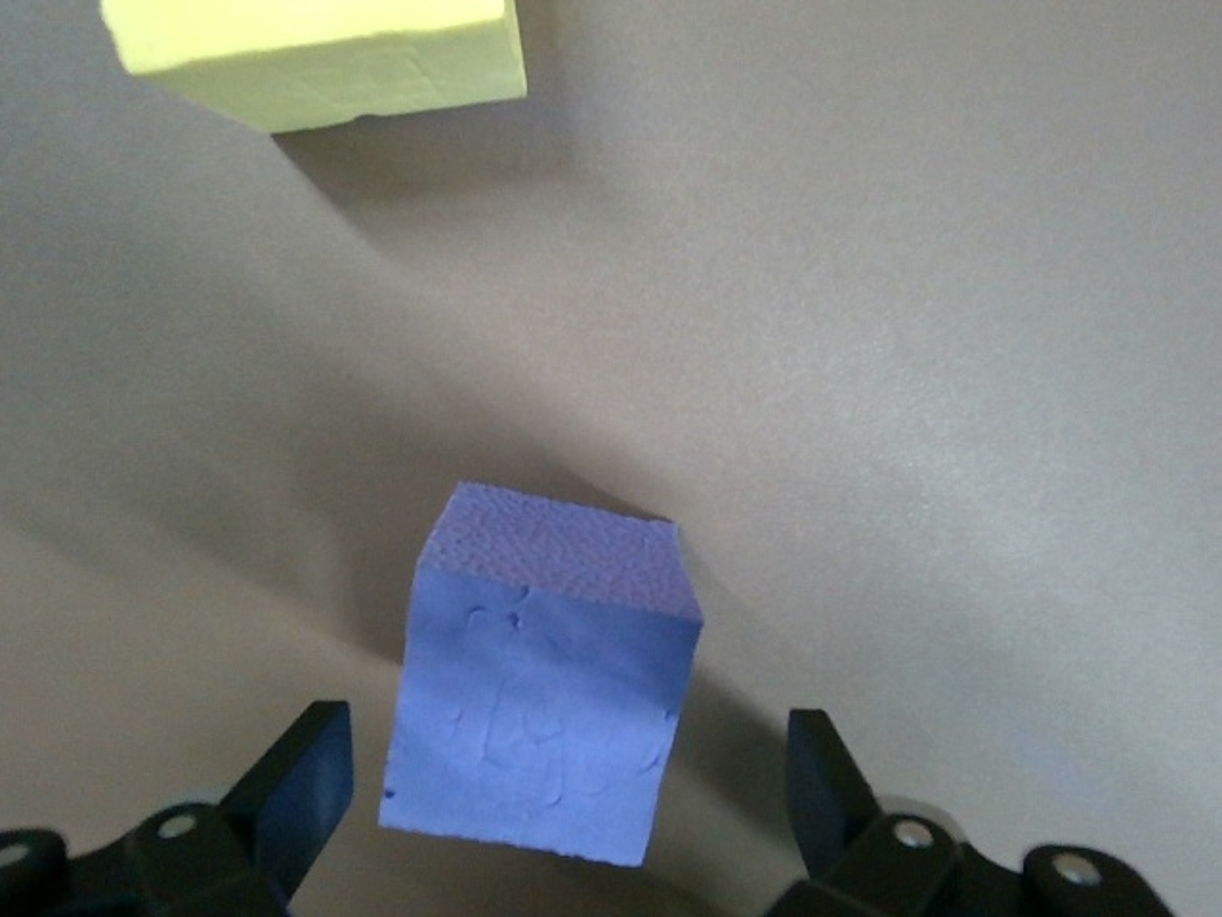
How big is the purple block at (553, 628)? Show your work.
Physical size ≈ 8.1 cm
Endpoints: (517, 846), (574, 505)
Size in pixels = √((574 - 517)² + (846 - 505)²) = 346 px
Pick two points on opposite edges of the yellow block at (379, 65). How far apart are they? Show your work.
Physical size ≈ 6.8 cm
Endpoints: (125, 65), (522, 65)
Size in pixels = 522 - 125 = 397 px
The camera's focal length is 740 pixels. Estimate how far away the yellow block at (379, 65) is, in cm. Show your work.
Depth = focal length · physical size / size in pixels = 740 · 6.8 / 397 = 12.7 cm
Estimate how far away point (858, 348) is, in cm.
19.4
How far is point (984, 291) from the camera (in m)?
0.191
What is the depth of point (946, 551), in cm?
21.1
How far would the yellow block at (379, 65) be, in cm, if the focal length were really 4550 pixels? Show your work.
Depth = focal length · physical size / size in pixels = 4550 · 6.8 / 397 = 77.9 cm
